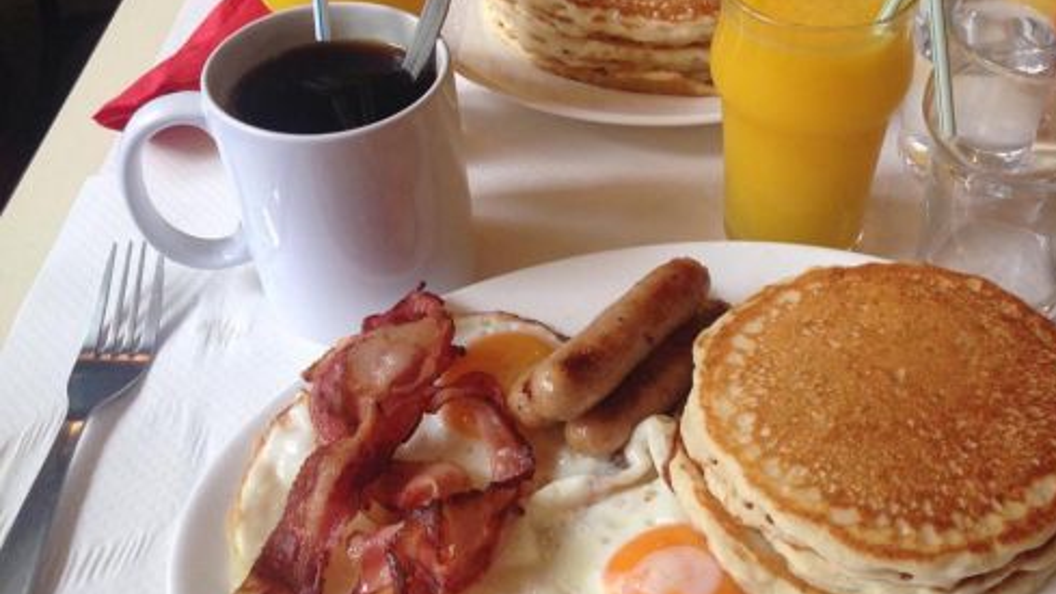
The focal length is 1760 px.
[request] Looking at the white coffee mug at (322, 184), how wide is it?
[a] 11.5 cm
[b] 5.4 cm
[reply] [a] 11.5 cm
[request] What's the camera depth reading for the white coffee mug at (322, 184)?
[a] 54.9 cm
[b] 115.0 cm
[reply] [a] 54.9 cm
